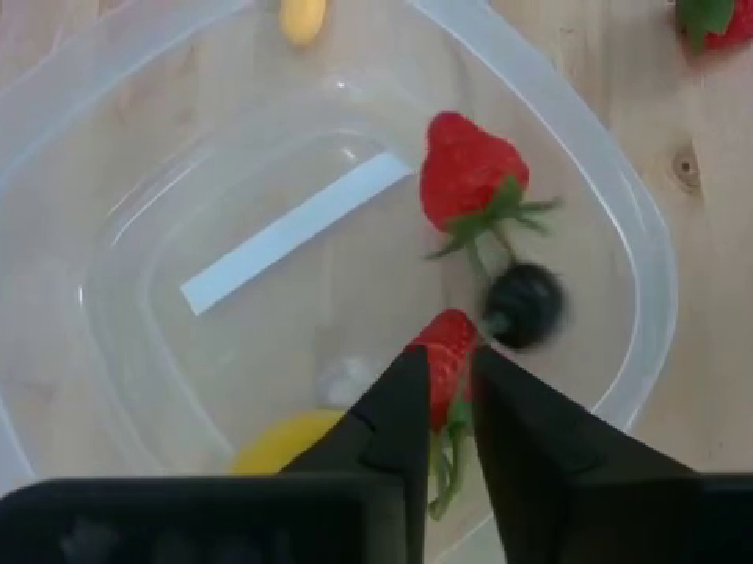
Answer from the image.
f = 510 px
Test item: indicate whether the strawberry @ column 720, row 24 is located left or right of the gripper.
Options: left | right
right
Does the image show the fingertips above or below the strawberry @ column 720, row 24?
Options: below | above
below
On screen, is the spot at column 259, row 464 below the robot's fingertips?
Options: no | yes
yes
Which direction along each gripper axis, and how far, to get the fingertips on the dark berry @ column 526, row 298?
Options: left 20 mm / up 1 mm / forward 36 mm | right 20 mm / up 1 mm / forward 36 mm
right 20 mm / up 1 mm / forward 36 mm
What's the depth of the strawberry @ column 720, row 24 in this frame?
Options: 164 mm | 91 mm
164 mm
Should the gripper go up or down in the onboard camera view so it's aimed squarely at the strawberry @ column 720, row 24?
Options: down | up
up
